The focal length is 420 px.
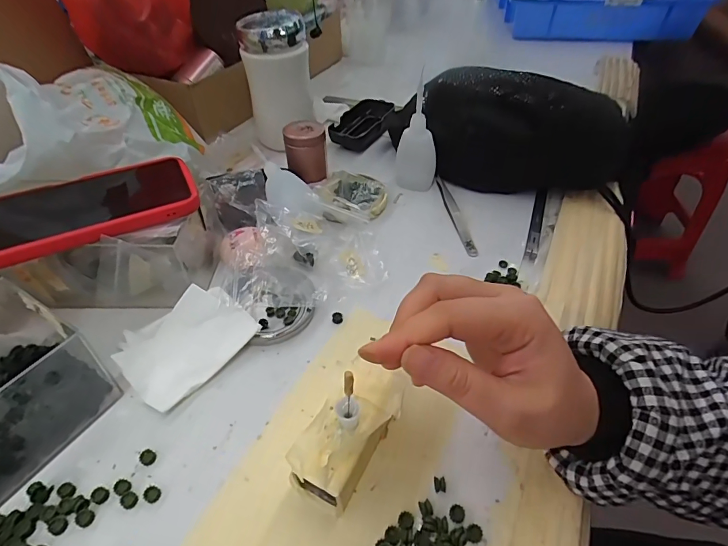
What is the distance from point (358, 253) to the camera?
1.288 ft

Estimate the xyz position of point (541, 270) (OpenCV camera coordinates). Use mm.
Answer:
(160, -2, 378)

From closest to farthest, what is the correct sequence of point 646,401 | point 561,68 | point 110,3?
point 646,401
point 110,3
point 561,68

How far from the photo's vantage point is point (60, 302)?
1.143 ft

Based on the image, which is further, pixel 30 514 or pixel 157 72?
pixel 157 72

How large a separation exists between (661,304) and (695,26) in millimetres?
891

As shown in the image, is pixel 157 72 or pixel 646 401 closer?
pixel 646 401

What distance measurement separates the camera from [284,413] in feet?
0.942

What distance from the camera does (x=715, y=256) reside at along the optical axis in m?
1.334

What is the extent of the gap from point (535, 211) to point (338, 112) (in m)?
0.321

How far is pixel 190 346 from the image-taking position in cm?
31.2

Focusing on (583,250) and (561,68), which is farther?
(561,68)

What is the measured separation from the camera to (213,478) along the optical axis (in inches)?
10.12

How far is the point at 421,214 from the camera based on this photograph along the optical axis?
435 millimetres

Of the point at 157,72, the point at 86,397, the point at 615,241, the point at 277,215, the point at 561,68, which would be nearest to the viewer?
the point at 86,397

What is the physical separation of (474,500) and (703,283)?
5.018ft

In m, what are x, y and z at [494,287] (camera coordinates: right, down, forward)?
(0.067, 0.007, 0.217)

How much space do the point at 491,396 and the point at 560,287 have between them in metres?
0.206

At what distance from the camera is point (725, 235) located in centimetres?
131.0

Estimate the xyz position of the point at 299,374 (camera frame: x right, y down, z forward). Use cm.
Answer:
(-4.8, 7.5, 30.9)

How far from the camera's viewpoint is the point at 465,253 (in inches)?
15.67

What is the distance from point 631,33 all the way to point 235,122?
782 mm

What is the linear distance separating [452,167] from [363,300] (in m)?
0.212
